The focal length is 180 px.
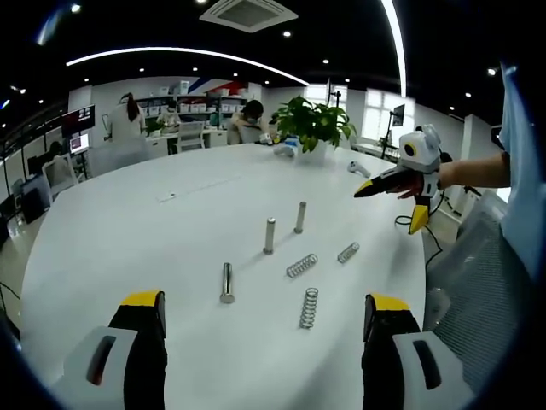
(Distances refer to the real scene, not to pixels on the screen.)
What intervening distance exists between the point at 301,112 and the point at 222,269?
0.731 metres

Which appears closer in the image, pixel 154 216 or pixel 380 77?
pixel 154 216

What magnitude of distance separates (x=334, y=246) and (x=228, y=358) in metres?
0.241

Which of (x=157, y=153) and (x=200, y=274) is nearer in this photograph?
(x=200, y=274)

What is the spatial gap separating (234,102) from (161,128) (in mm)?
3175

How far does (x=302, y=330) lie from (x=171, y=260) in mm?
201

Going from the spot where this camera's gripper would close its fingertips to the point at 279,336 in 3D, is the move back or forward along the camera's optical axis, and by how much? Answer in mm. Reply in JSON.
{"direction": "forward", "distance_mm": 38}

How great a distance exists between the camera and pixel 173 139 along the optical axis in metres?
2.534

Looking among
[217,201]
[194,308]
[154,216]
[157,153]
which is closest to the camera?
[194,308]

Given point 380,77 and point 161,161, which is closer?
point 161,161

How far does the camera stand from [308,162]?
82.7cm

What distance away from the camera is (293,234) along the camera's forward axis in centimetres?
32.0

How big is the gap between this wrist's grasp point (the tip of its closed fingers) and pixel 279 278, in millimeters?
117

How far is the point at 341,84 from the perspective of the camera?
4.299 metres

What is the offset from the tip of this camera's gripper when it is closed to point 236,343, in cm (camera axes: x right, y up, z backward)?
(-3.5, -7.2, -2.7)

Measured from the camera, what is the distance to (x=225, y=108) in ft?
16.201

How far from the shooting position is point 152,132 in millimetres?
2588

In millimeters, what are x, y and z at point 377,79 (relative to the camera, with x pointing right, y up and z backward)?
(2907, 3561, -3145)

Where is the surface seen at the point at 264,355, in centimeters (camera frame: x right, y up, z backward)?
(-0.4, -13.8, -13.3)

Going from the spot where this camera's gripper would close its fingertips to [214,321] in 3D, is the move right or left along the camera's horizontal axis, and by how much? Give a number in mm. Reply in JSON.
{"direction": "left", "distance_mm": 62}

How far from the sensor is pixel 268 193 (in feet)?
1.556

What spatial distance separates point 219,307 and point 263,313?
1.97 inches

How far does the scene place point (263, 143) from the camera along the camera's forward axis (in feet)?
4.328

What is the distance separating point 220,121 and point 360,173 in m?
3.928

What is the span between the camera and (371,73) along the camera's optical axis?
302.3cm

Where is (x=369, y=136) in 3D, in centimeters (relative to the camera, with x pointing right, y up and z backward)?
(294.6, 221.8, -431.3)

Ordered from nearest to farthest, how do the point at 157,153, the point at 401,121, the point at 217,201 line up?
the point at 217,201, the point at 401,121, the point at 157,153
